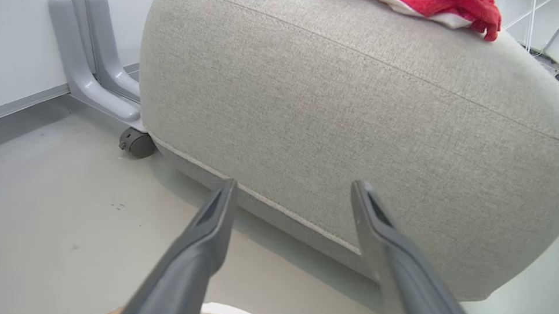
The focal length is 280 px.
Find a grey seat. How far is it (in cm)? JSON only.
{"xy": [315, 91], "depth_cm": 27.9}
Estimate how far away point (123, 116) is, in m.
0.506
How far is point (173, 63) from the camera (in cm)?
33.4
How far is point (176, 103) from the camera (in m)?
0.356
